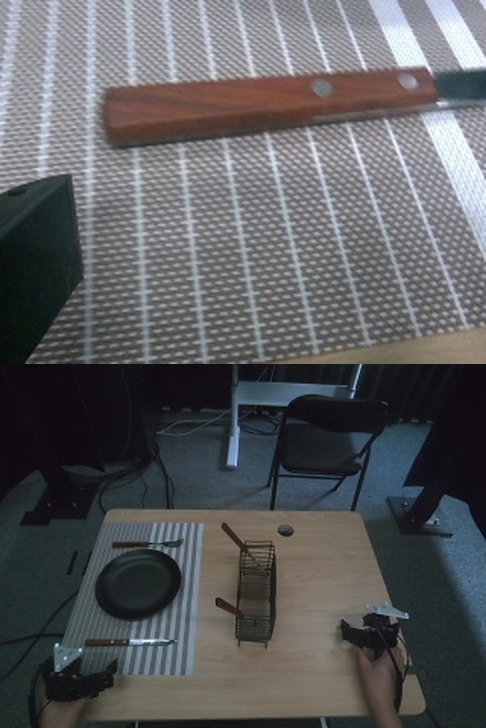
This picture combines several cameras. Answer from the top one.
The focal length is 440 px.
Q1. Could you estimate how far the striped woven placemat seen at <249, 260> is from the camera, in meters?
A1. 0.112m

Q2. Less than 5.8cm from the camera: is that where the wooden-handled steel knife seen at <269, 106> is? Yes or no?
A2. no

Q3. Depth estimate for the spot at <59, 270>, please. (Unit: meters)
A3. 0.081m

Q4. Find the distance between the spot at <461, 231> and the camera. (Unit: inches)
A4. 4.7in

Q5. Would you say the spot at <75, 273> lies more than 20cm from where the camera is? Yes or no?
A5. no

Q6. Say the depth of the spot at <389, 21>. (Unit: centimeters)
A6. 15.9cm

